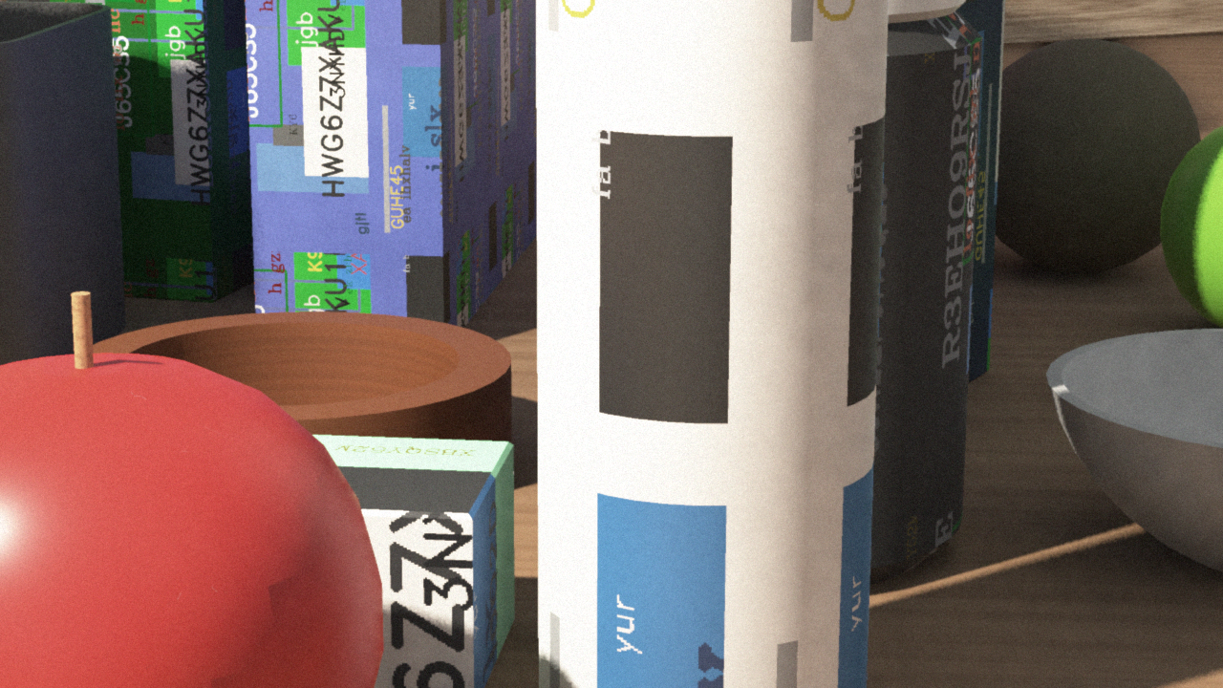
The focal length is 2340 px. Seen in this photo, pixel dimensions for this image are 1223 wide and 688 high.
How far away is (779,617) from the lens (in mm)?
352

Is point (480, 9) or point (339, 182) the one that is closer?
point (339, 182)

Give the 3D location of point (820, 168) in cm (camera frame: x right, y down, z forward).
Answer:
(3.0, -2.5, 33.8)

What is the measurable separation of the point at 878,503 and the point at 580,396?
4.24 inches

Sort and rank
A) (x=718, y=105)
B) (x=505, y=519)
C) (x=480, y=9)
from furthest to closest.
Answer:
1. (x=480, y=9)
2. (x=505, y=519)
3. (x=718, y=105)

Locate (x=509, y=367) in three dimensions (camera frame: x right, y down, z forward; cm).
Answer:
(-2.3, 0.5, 52.0)

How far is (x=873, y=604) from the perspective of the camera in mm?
441

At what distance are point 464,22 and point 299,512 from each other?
0.350 m

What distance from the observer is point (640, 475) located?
0.347m

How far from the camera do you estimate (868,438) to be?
1.182ft

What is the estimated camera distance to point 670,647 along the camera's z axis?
13.84 inches

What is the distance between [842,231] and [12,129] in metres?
0.283

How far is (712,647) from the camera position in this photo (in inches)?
13.81

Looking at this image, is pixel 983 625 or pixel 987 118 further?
pixel 987 118

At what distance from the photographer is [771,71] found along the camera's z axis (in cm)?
33.1

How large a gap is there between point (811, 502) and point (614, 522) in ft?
0.097

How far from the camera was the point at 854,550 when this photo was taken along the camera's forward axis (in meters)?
0.360

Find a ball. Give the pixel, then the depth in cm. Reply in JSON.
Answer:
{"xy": [1087, 154], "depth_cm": 69.3}
